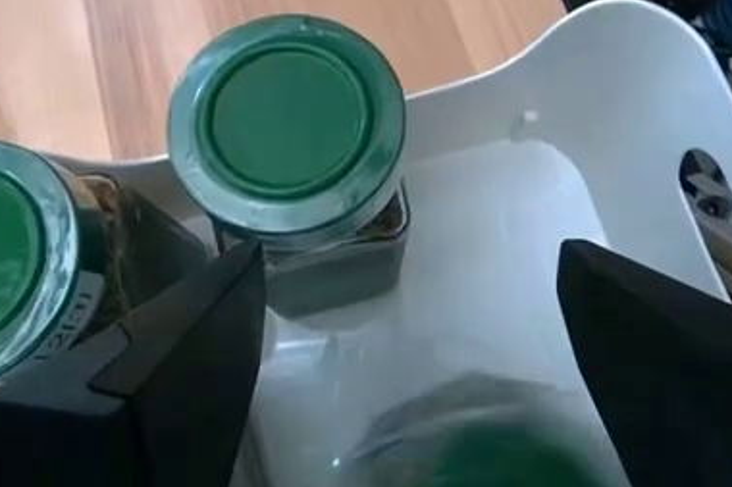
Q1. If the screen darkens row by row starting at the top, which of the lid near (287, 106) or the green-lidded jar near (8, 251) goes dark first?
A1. the lid

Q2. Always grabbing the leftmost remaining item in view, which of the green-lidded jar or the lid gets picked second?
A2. the lid

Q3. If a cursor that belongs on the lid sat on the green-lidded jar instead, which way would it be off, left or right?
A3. left

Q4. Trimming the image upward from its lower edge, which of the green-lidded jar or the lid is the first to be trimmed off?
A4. the green-lidded jar

